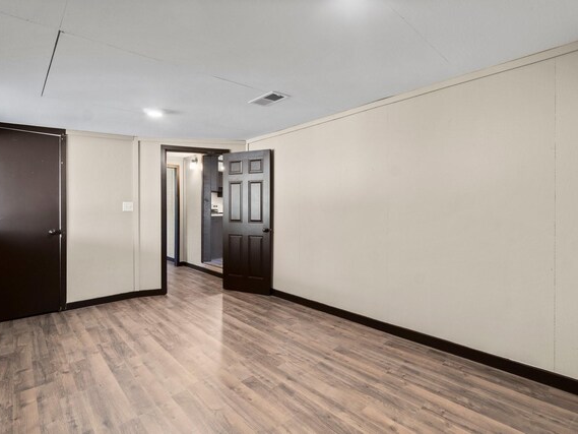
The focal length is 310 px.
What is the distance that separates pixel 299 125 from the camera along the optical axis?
168 inches

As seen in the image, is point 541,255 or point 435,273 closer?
point 541,255

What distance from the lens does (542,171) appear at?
2.23 metres

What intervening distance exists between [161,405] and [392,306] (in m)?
2.26

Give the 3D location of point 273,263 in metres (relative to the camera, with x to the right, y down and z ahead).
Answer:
(-0.23, 0.72, 4.76)

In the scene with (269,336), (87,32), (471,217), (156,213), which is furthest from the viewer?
(156,213)

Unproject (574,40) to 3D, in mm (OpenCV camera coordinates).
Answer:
(1947, -1205, 2018)

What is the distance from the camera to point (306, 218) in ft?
13.9

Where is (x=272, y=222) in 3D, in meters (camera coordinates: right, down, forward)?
(-0.24, 0.08, 4.76)

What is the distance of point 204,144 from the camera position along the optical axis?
515 centimetres

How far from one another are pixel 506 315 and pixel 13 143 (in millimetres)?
5612

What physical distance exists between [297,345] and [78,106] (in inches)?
131

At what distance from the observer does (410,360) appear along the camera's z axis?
2665mm

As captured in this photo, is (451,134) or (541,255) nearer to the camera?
(541,255)

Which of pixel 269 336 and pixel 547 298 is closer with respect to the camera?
pixel 547 298

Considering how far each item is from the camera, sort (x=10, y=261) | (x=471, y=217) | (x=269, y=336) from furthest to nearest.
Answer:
(x=10, y=261) > (x=269, y=336) > (x=471, y=217)

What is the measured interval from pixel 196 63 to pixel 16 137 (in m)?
3.10

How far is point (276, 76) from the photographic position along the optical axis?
2.61 m

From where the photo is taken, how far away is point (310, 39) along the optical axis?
6.60ft

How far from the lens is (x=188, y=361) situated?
9.03 ft

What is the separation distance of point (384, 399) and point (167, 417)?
4.81 ft

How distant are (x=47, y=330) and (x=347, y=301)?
3.41 meters

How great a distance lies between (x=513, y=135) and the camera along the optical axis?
2367 mm
